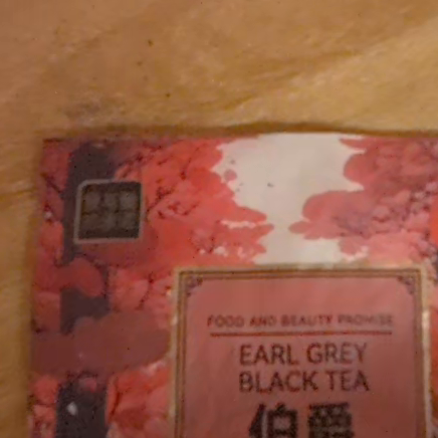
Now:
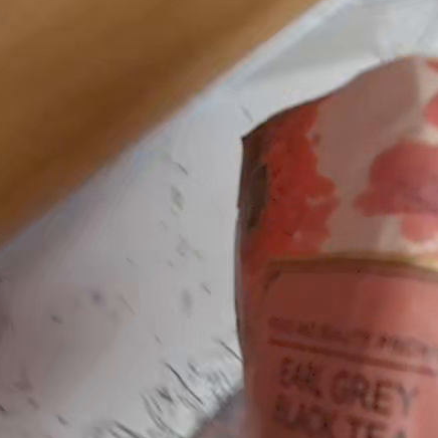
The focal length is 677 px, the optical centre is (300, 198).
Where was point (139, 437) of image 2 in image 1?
out of view
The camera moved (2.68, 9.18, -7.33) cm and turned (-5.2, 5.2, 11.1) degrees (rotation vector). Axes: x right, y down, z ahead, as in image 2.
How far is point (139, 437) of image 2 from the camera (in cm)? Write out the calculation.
Match in image 1: out of view, so can't triangulate
Depth by eye ≈ 17.3 cm
